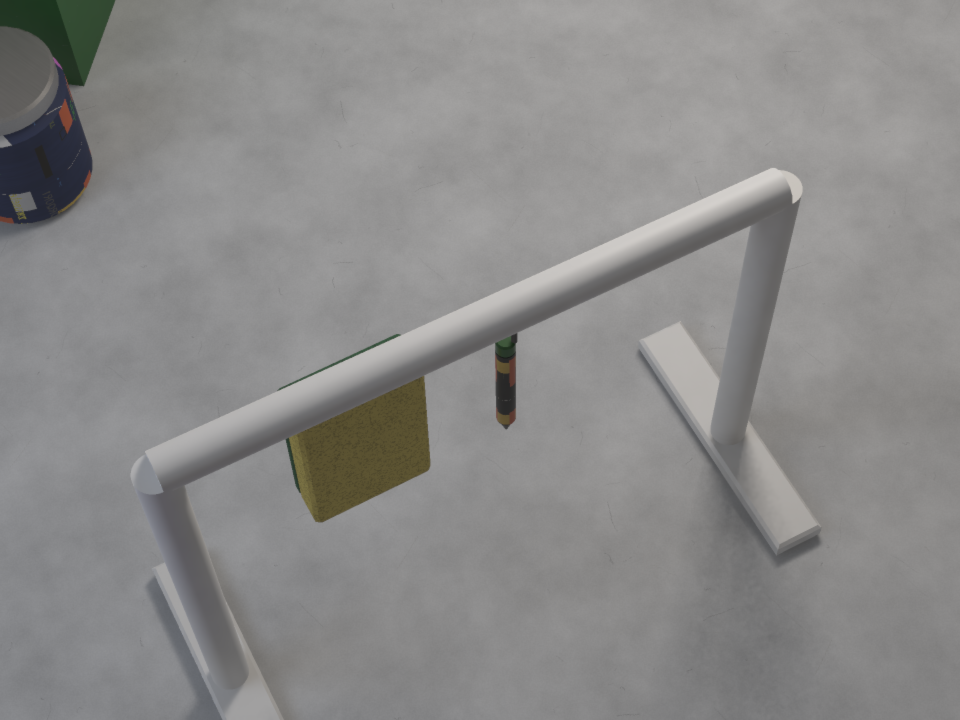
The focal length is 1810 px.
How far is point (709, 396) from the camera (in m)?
1.094
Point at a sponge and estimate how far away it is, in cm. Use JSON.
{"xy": [361, 449], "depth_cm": 87.1}
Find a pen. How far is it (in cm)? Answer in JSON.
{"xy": [505, 381], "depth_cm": 88.5}
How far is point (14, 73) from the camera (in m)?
1.108
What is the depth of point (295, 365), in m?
1.124
